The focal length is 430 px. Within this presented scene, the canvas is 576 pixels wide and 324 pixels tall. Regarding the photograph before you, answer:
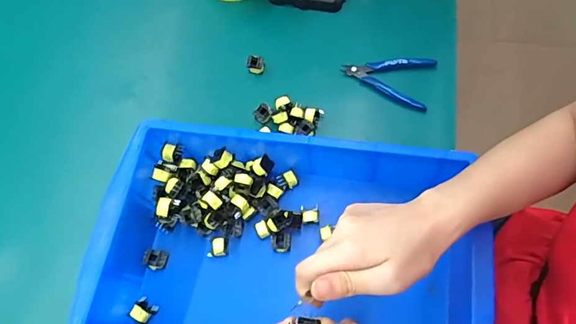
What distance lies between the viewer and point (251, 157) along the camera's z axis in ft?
1.583

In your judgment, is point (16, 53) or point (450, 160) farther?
point (16, 53)

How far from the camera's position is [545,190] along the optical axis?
1.215 ft

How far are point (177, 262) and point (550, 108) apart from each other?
2024mm

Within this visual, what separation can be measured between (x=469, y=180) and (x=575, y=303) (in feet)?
0.405

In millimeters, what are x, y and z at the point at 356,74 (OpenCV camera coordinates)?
(92, -114, 558)

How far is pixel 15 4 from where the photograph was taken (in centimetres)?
71.1

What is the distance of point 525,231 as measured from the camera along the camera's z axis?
49.1 centimetres

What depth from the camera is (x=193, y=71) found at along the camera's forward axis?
0.578 m

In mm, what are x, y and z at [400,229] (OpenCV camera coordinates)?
(86, 52, 319)

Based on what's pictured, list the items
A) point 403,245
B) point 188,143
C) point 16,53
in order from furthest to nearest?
point 16,53 > point 188,143 > point 403,245

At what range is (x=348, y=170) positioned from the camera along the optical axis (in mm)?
486

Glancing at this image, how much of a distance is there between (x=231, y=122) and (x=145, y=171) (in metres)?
0.125

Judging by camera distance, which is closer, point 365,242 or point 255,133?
point 365,242

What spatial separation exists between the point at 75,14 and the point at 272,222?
1.578 ft

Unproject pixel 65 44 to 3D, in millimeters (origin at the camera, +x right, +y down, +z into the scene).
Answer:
(-335, -179, 712)

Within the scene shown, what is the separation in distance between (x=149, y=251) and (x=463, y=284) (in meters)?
0.327

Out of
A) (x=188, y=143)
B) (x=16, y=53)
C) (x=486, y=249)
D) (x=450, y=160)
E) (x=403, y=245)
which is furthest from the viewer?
(x=16, y=53)

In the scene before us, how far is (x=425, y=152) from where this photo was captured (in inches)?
16.57

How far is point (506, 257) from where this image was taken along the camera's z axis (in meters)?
0.479

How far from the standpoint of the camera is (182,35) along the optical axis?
0.600 m

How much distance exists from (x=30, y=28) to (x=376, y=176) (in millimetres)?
578

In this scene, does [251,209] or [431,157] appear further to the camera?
[251,209]
